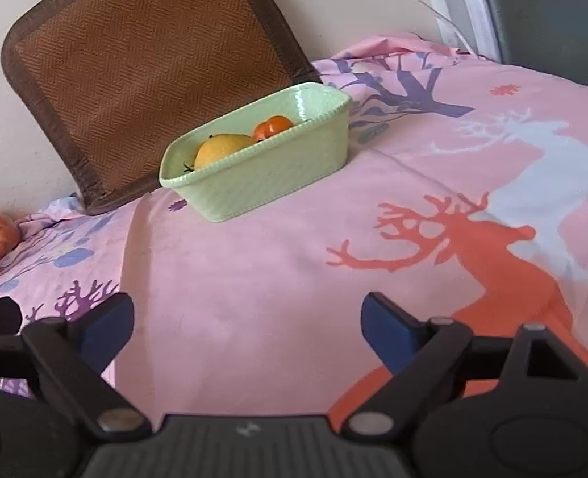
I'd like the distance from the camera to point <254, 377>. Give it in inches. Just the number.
8.1
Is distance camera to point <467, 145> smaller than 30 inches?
Yep
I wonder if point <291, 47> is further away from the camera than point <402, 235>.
Yep
